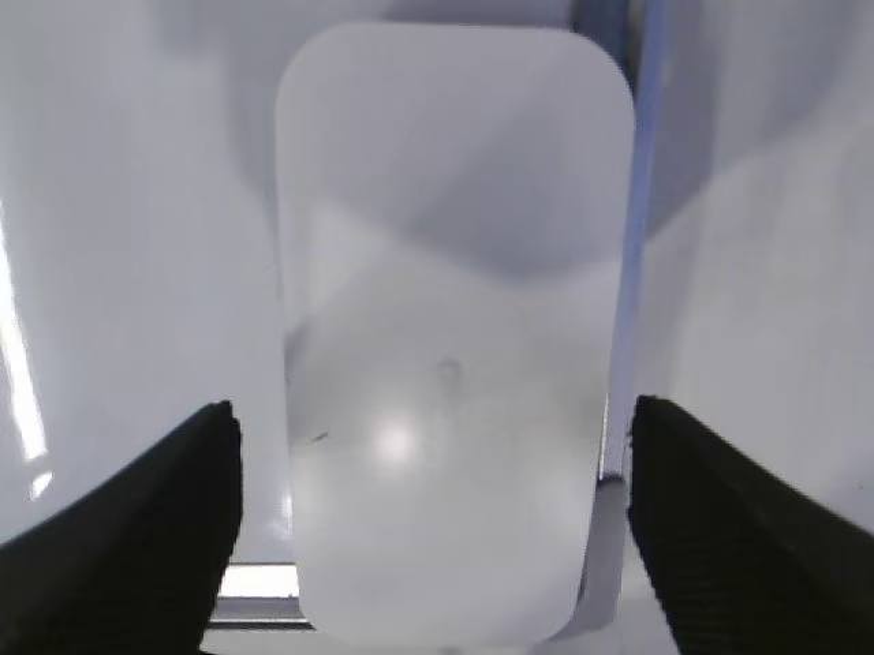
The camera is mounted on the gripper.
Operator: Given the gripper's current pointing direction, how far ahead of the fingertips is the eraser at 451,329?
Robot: Close to 7 millimeters.
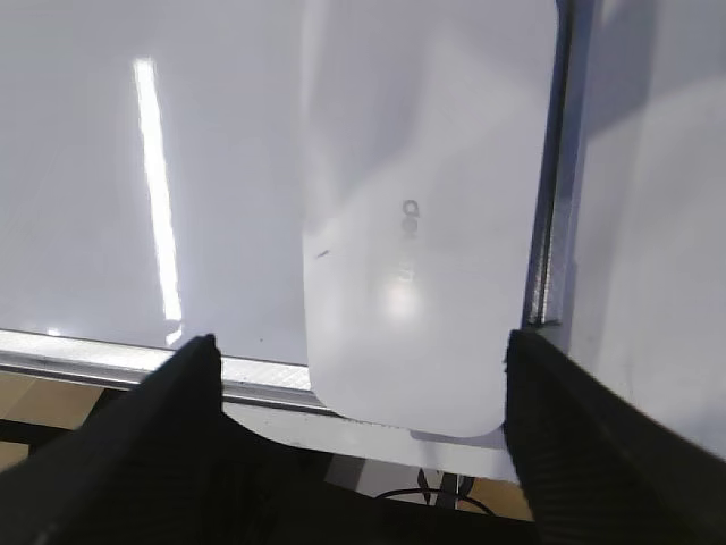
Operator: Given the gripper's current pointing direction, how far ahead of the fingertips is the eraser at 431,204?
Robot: Close to 31 millimeters.
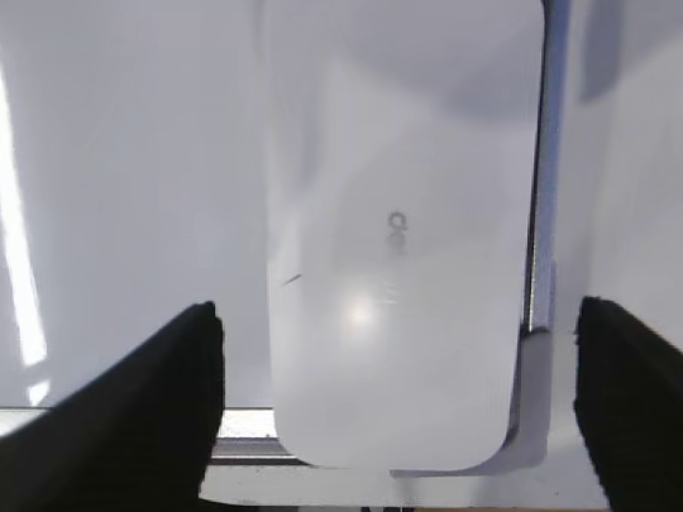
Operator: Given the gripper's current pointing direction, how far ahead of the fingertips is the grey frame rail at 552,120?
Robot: Close to 63 millimeters.
